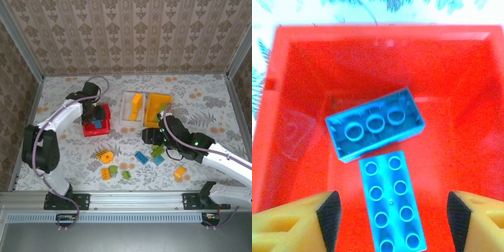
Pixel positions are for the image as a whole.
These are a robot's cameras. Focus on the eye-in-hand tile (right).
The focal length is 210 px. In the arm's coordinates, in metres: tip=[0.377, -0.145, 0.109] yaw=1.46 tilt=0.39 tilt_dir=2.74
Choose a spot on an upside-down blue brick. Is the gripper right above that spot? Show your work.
Upside-down blue brick: pixel (375, 128)
Where the gripper would land: (386, 175)
Offset right in the picture ≈ -0.006 m
Offset up in the picture ≈ 0.029 m
Picture right, in the arm's axes = (cos(yaw), sin(yaw)) = (cos(1.46), sin(1.46)) = (0.111, 0.994)
Picture up, in the arm's axes = (-sin(yaw), cos(yaw)) = (-0.994, 0.111)
Move = offset right × picture right + offset up × picture up = -0.006 × (0.111, 0.994) + 0.029 × (-0.994, 0.111) = (-0.029, -0.003) m
New position = tip + move = (0.377, -0.145) + (-0.029, -0.003) = (0.348, -0.148) m
Length of the move = √((-0.029)² + (-0.003)²) = 0.029 m
Lined up (within 0.02 m)? 0.029 ≥ 0.02, so no
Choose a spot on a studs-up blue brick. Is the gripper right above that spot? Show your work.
Studs-up blue brick: pixel (391, 202)
Where the gripper would land: (386, 175)
Offset right in the picture ≈ 0.002 m
Offset up in the picture ≈ -0.015 m
Picture right, in the arm's axes = (cos(yaw), sin(yaw)) = (cos(1.46), sin(1.46)) = (0.111, 0.994)
Picture up, in the arm's axes = (-sin(yaw), cos(yaw)) = (-0.994, 0.111)
Move = offset right × picture right + offset up × picture up = 0.002 × (0.111, 0.994) + (-0.015) × (-0.994, 0.111) = (0.015, 0.000) m
New position = tip + move = (0.377, -0.145) + (0.015, 0.000) = (0.392, -0.145) m
Length of the move = √(0.015² + 0.000²) = 0.015 m
Lined up (within 0.02 m)? 0.015 < 0.02, so yes
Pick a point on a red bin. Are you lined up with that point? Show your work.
Red bin: pixel (268, 131)
Where the gripper would land: (386, 175)
Offset right in the picture ≈ -0.061 m
Offset up in the picture ≈ 0.031 m
Picture right, in the arm's axes = (cos(yaw), sin(yaw)) = (cos(1.46), sin(1.46)) = (0.111, 0.994)
Picture up, in the arm's axes = (-sin(yaw), cos(yaw)) = (-0.994, 0.111)
Move = offset right × picture right + offset up × picture up = -0.061 × (0.111, 0.994) + 0.031 × (-0.994, 0.111) = (-0.038, -0.057) m
New position = tip + move = (0.377, -0.145) + (-0.038, -0.057) = (0.339, -0.202) m
Length of the move = √((-0.038)² + (-0.057)²) = 0.069 m
Lined up (within 0.02 m)? 0.069 ≥ 0.02, so no
